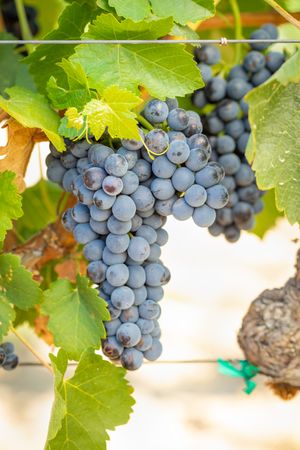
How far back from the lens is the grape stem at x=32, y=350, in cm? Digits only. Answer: 96.8
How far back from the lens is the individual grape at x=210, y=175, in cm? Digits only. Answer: 83.1
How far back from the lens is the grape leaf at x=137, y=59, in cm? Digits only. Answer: 84.9
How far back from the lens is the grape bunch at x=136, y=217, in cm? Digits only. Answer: 84.7
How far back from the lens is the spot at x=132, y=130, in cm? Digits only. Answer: 81.1
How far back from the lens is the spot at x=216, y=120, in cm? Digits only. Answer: 96.0
